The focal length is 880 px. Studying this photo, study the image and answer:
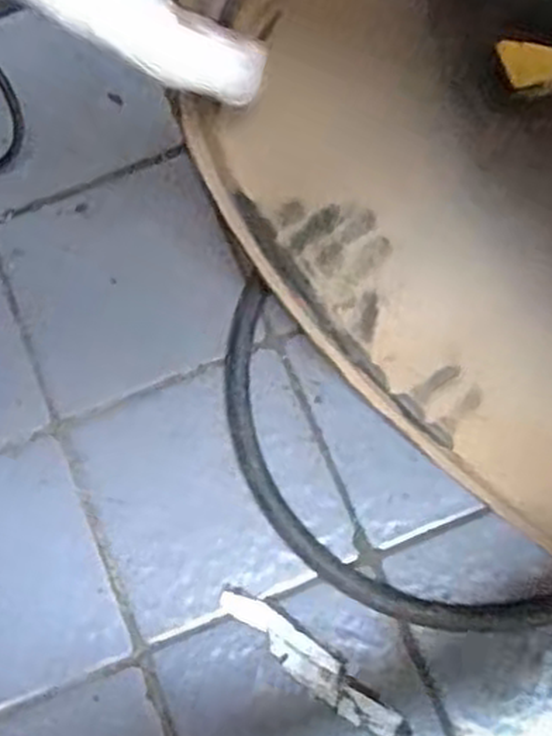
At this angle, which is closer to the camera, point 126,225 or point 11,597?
point 11,597

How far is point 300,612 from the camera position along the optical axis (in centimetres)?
53.3

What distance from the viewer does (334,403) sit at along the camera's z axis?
56.5 cm

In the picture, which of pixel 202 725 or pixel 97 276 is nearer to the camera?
pixel 202 725

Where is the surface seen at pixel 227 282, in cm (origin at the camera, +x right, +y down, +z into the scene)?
(-3.2, -5.6, 57.3)

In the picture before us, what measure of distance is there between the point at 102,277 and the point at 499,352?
0.258 m

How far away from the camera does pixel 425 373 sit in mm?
527

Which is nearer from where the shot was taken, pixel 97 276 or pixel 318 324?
pixel 318 324

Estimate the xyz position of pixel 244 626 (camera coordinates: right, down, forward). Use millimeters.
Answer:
(-19, 157, 532)

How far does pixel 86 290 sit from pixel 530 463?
0.300m

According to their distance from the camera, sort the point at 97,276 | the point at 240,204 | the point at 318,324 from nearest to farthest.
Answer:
the point at 240,204, the point at 318,324, the point at 97,276

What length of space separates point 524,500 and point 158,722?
253 millimetres

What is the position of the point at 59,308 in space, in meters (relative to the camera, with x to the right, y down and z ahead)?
(-0.143, -0.039, 0.578)

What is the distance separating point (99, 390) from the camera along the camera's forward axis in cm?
56.3

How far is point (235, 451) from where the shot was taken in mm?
555

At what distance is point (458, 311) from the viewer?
526 millimetres

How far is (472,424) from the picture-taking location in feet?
1.744

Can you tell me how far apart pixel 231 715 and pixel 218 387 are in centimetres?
19.9

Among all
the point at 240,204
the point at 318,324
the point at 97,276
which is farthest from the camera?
the point at 97,276

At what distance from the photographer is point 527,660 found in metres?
0.520

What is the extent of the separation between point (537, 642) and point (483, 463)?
0.355ft

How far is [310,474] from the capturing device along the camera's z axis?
553 mm

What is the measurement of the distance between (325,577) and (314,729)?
88 mm
